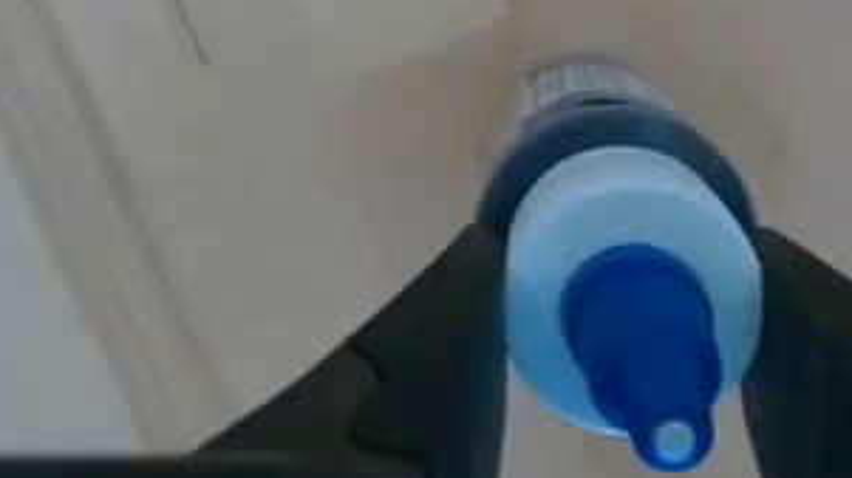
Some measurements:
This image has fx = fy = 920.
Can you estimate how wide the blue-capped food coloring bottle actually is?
3.3 cm

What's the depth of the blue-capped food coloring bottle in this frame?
8.8 cm

